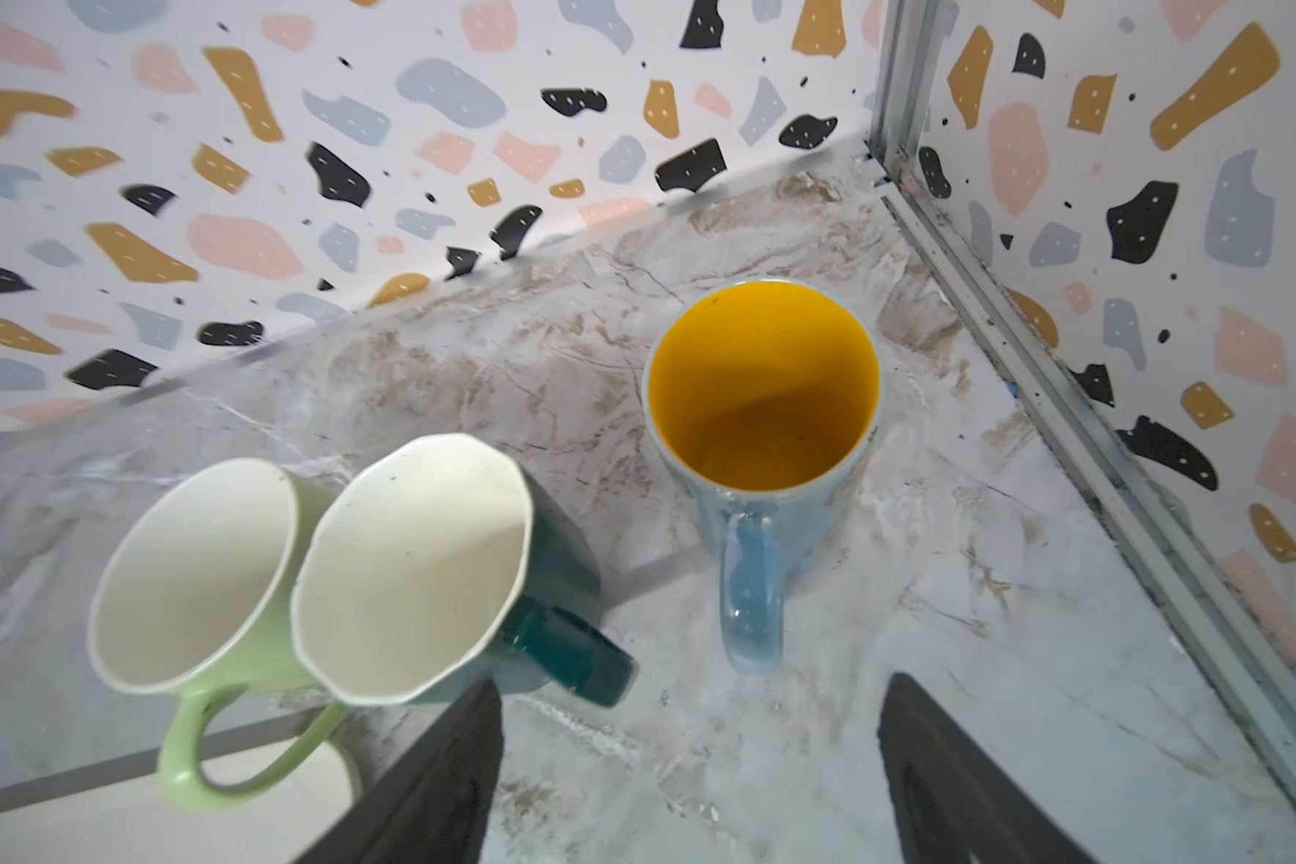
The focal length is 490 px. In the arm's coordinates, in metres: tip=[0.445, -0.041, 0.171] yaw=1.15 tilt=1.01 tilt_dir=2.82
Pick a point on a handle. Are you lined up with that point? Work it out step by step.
Handle: at (583, 660)
Where the gripper would land if lowered vertically: (748, 723)
Offset right in the picture ~ -0.044 m
Offset up in the picture ~ 0.013 m
Picture right, in the arm's axes = (cos(yaw), sin(yaw)) = (cos(1.15), sin(1.15)) = (0.408, 0.913)
Picture up, in the arm's axes = (-sin(yaw), cos(yaw)) = (-0.913, 0.408)
Move = offset right * picture right + offset up * picture up = -0.044 * (0.408, 0.913) + 0.013 * (-0.913, 0.408) = (-0.030, -0.035) m
Goal = tip + move = (0.445, -0.041) + (-0.030, -0.035) = (0.415, -0.076) m
Distance to move = sqrt((-0.030)**2 + (-0.035)**2) = 0.046 m
Lined up (within 0.02 m)? 0.046 >= 0.02, so no
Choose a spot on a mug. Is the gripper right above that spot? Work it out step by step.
Mug: at (730, 352)
Where the gripper would land if lowered vertically: (748, 723)
Offset right in the picture ~ 0.004 m
Offset up in the picture ~ 0.131 m
Picture right, in the arm's axes = (cos(yaw), sin(yaw)) = (cos(1.15), sin(1.15)) = (0.408, 0.913)
Picture up, in the arm's axes = (-sin(yaw), cos(yaw)) = (-0.913, 0.408)
Move = offset right * picture right + offset up * picture up = 0.004 * (0.408, 0.913) + 0.131 * (-0.913, 0.408) = (-0.118, 0.057) m
Goal = tip + move = (0.445, -0.041) + (-0.118, 0.057) = (0.327, 0.016) m
Distance to move = sqrt((-0.118)**2 + 0.057**2) = 0.131 m
Lined up (within 0.02 m)? 0.131 >= 0.02, so no
